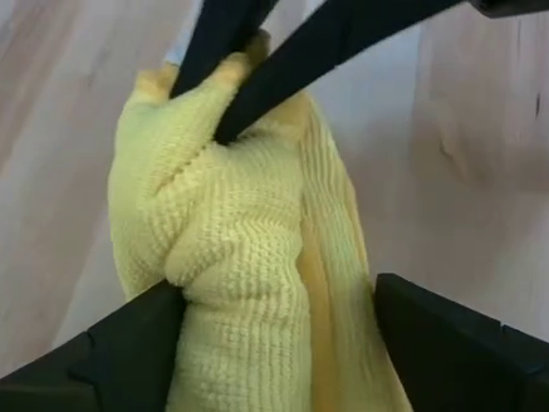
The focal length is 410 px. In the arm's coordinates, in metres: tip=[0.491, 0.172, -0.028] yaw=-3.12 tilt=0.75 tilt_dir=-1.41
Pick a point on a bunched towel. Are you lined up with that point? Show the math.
Bunched towel: pixel (228, 251)
Where the gripper would land if it went straight down: (290, 295)
Error right in the image ≈ -0.012 m
Error up in the image ≈ 0.003 m
Image right, in the arm's axes = (cos(yaw), sin(yaw)) = (cos(-3.12), sin(-3.12)) = (-1.000, -0.022)
Image up, in the arm's axes = (-sin(yaw), cos(yaw)) = (0.022, -1.000)
Move = error right * image right + error up * image up = -0.012 * (-1.000, -0.022) + 0.003 * (0.022, -1.000) = (0.012, -0.003) m
Goal = tip + move = (0.491, 0.172) + (0.012, -0.003) = (0.503, 0.169) m
Distance to move = sqrt(0.012^2 + (-0.003)^2) = 0.012 m
Lined up (within 0.02 m)? 0.012 < 0.02, so yes
